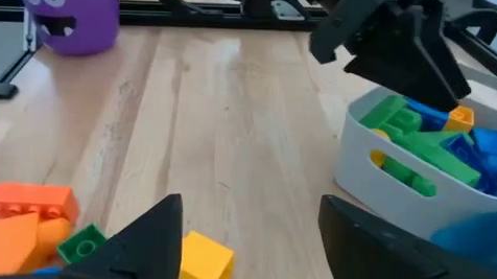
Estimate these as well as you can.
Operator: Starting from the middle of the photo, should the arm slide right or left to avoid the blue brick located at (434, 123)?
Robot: left
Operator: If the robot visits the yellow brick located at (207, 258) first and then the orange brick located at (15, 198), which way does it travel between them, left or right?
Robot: left
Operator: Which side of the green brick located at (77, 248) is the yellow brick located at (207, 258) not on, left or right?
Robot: left
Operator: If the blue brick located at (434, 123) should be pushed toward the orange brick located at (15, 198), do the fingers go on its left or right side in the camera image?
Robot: right
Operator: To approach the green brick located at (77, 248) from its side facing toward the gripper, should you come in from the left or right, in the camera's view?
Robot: right
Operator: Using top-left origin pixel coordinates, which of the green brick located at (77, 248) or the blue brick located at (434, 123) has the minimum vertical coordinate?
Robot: the blue brick
